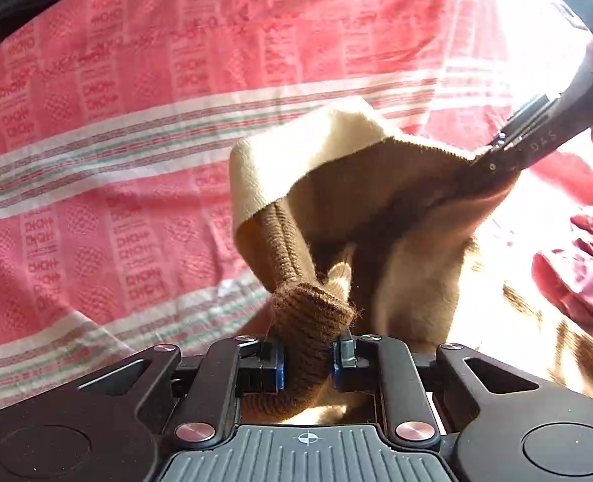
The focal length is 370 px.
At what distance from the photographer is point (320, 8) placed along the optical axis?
40.1 cm

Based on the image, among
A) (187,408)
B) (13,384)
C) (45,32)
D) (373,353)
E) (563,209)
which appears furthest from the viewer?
(563,209)

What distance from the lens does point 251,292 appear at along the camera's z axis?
1.105ft

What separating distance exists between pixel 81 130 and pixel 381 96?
1.245ft

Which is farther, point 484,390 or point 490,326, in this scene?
point 490,326

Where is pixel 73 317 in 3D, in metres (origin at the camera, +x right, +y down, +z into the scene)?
(-0.198, 0.068, 0.285)

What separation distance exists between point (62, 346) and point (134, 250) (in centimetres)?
12.9

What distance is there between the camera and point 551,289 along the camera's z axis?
0.339 metres

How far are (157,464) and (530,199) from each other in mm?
553

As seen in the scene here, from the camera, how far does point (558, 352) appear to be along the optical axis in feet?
0.915

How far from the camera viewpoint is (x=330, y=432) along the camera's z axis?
0.200 feet

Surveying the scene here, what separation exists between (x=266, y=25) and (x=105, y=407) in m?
0.436

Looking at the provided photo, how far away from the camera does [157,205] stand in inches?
15.52

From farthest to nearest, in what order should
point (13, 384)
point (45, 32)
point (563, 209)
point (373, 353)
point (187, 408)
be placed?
point (563, 209) → point (45, 32) → point (13, 384) → point (373, 353) → point (187, 408)

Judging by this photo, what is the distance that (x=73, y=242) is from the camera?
0.356 m

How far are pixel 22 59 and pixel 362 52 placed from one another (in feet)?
1.398

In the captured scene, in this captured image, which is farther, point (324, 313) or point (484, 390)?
point (324, 313)

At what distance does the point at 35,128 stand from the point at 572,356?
2.027ft

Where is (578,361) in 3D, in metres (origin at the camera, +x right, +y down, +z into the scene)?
(0.268, 0.117, 0.269)

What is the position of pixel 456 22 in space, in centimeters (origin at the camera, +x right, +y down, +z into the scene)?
(23.8, -32.5, 45.3)

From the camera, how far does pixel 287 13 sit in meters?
0.391

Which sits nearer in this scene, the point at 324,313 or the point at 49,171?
the point at 324,313

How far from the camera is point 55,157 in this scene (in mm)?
362
